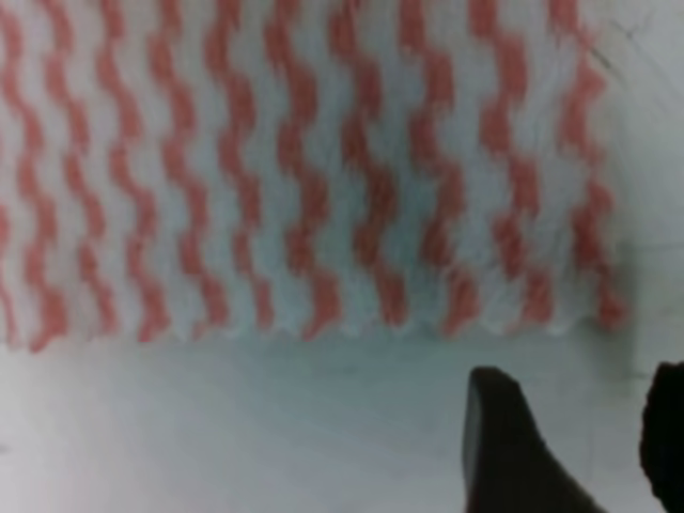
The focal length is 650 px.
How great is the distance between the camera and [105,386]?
0.165 meters

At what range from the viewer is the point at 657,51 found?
12.3 centimetres

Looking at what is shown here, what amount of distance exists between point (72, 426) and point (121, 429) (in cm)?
1.4

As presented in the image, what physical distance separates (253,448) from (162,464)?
26 millimetres

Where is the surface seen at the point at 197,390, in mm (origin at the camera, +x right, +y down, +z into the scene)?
(-33, 28, 159)

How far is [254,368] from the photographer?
0.506 feet

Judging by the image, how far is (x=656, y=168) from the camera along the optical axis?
0.418 ft

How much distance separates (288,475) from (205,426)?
2.3 cm

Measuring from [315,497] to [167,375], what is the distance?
4.7cm

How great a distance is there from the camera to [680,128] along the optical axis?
0.411ft

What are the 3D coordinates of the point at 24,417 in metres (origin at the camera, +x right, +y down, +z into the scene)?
(-0.081, 0.037, 0.174)

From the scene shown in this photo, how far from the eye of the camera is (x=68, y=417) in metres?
0.170

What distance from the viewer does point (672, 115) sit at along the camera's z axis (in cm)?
12.5

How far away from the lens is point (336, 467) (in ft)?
0.515

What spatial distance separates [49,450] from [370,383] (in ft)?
0.296

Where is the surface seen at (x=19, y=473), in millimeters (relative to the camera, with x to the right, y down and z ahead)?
(-85, 54, 180)

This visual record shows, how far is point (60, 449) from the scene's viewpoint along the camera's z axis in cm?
17.4
